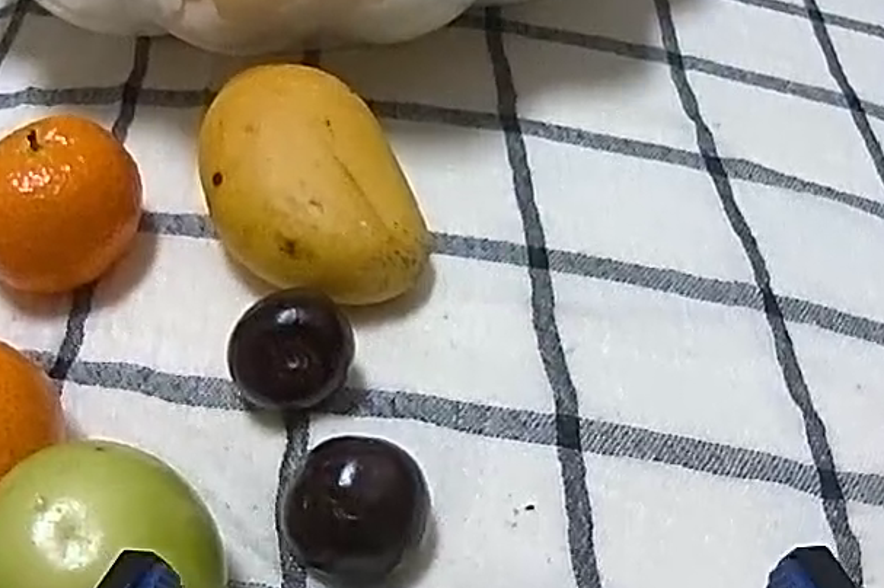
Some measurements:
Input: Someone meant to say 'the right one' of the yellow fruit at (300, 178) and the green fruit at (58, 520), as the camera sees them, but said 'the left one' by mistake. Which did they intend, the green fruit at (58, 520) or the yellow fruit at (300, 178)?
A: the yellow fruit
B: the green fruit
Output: A
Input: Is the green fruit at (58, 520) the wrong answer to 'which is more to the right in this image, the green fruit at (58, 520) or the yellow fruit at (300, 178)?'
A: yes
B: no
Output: A
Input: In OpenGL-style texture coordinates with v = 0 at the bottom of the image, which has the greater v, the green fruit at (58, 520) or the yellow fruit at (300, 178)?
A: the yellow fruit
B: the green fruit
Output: A
